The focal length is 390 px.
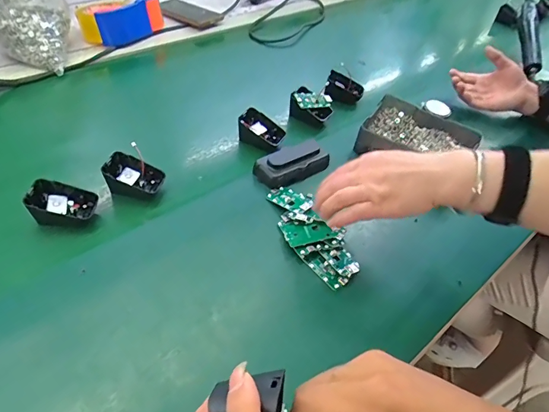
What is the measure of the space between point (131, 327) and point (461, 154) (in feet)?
1.149

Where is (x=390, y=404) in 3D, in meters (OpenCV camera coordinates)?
(0.058, 0.099, 0.195)

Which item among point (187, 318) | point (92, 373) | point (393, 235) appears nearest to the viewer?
point (92, 373)

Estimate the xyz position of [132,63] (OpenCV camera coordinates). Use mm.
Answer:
(-296, -298, 818)

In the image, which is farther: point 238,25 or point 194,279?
point 238,25

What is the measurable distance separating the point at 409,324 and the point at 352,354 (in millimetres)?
78

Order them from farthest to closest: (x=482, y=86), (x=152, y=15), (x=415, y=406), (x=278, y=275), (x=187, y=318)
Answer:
(x=152, y=15) → (x=482, y=86) → (x=278, y=275) → (x=187, y=318) → (x=415, y=406)

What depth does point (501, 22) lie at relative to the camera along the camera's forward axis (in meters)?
1.028

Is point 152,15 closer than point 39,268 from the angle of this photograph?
No

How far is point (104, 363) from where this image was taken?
343 mm

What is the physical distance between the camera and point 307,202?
0.488 metres

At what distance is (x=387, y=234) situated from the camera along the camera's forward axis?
1.577 feet

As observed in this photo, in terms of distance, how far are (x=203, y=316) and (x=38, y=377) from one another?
147 millimetres

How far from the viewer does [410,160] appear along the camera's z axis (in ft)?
1.263

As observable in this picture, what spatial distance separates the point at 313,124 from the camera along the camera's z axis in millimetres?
641

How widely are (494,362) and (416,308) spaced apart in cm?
63.2

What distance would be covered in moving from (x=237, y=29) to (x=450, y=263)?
2.196ft

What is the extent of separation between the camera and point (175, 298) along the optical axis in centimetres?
39.2

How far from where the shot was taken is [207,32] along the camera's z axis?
85.5 cm

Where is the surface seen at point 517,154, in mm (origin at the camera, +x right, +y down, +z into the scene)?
(230, -48, 370)

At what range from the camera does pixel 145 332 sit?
1.196 feet

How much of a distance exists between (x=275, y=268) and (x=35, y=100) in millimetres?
587

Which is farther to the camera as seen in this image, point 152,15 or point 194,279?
point 152,15
